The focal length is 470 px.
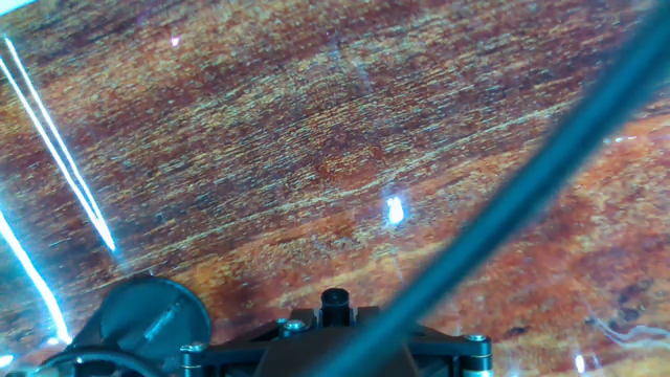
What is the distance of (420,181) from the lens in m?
0.328

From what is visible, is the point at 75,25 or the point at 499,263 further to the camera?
the point at 499,263

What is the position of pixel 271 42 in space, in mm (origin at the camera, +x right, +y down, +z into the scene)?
(-43, -96, 298)

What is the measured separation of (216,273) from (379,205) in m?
0.130

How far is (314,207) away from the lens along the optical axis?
33.3cm

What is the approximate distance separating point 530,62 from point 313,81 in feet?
0.458

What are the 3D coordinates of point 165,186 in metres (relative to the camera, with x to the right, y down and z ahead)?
(-0.119, -0.006, 0.326)

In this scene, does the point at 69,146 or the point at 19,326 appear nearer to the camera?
the point at 69,146

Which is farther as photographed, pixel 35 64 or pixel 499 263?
pixel 499 263

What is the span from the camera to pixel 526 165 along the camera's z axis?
32.2cm

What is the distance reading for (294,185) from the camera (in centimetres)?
32.8

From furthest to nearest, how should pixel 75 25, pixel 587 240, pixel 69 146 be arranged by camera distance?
1. pixel 587 240
2. pixel 69 146
3. pixel 75 25

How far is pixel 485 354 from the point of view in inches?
5.12

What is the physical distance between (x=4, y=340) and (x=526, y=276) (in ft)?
1.305

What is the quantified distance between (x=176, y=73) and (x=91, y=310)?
18.9cm

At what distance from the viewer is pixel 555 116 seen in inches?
12.42

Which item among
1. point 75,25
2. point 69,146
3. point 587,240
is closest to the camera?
point 75,25

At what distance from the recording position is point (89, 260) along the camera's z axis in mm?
342

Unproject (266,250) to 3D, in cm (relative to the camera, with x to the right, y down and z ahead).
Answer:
(-5.3, 4.0, 34.2)

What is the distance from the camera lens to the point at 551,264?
34.9cm

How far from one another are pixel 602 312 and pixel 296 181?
0.253 meters

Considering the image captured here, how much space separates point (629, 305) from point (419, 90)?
0.233 metres

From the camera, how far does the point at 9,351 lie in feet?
1.190
